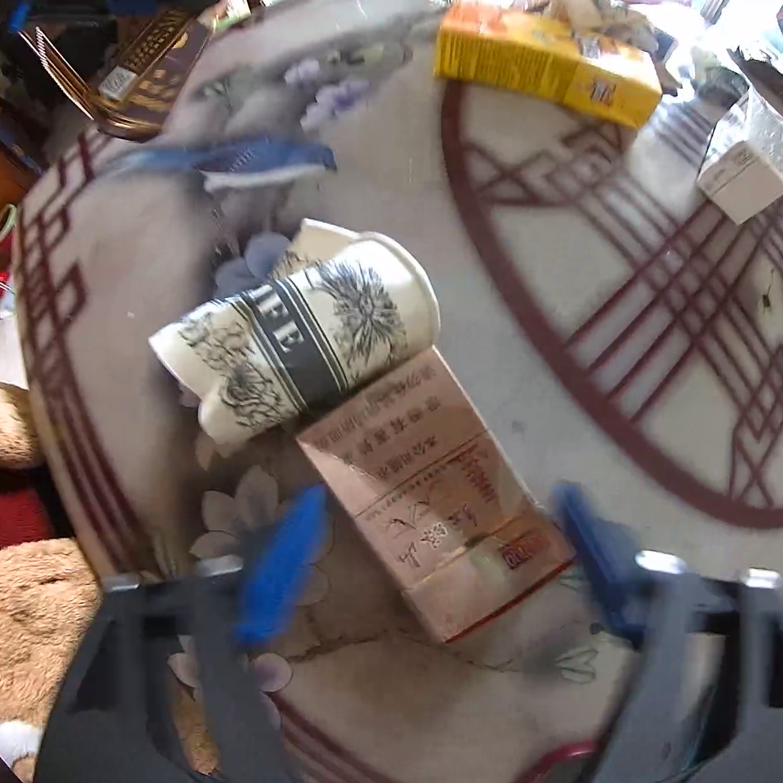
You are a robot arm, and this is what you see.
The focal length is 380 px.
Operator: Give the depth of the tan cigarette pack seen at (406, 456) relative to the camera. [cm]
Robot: about 11.1cm
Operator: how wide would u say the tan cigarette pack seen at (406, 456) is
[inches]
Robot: about 1.9in
